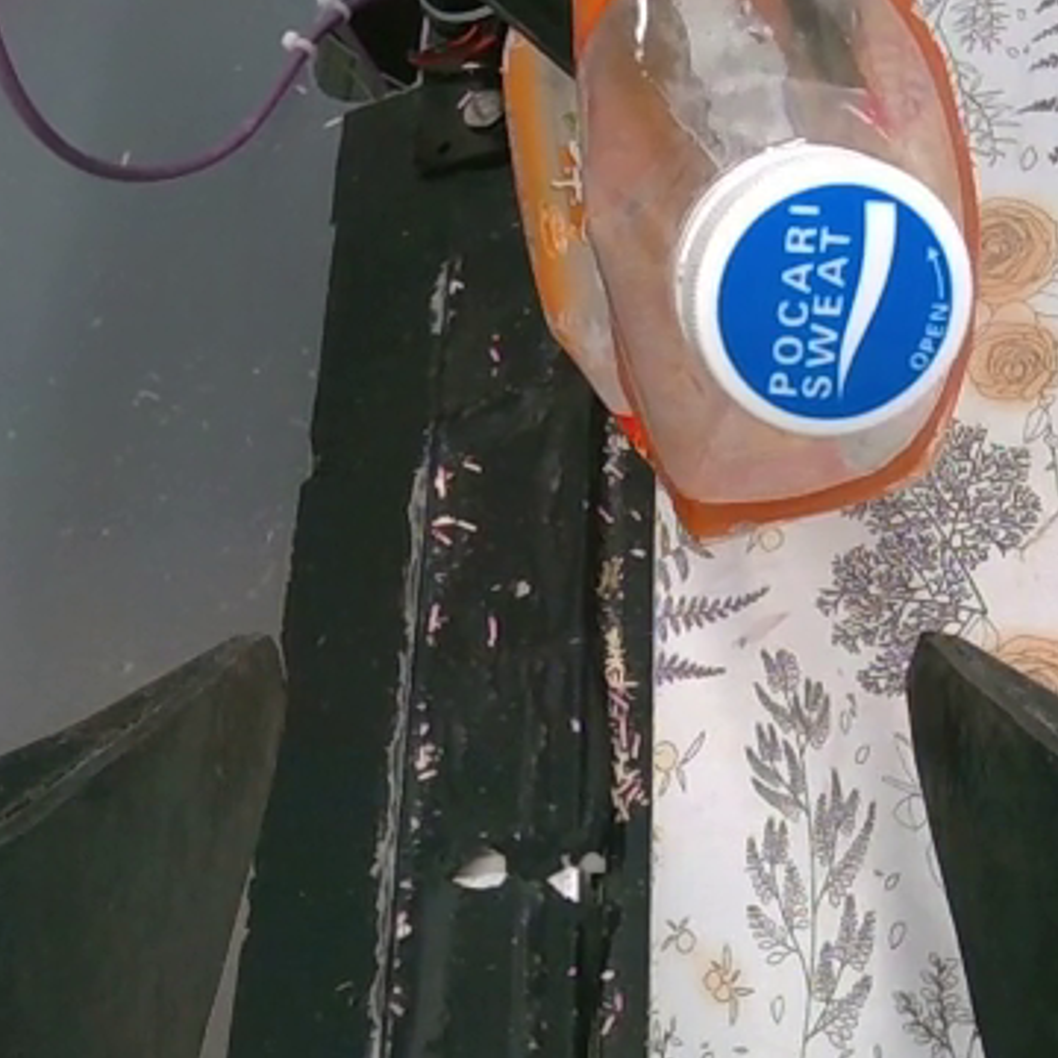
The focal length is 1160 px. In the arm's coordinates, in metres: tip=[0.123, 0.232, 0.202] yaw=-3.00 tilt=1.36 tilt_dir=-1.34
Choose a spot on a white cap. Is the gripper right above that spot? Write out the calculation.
White cap: pixel (824, 265)
Going straight down, the gripper lands at: (868, 886)
Offset right in the image ≈ 0.040 m, after correcting for the viewing angle (in raw pixels, the point is left of the landing spot)
Offset up in the image ≈ 0.026 m
Image right, in the arm's axes = (cos(yaw), sin(yaw)) = (cos(-3.00), sin(-3.00)) = (-0.990, -0.141)
Image up, in the arm's axes = (-sin(yaw), cos(yaw)) = (0.141, -0.990)
Move = offset right × image right + offset up × image up = 0.040 × (-0.990, -0.141) + 0.026 × (0.141, -0.990) = (-0.036, -0.031) m
Target = tip + move = (0.123, 0.232) + (-0.036, -0.031) = (0.087, 0.201) m
Distance to move = √((-0.036)² + (-0.031)²) = 0.048 m
Lined up (within 0.02 m)? 0.048 ≥ 0.02, so no
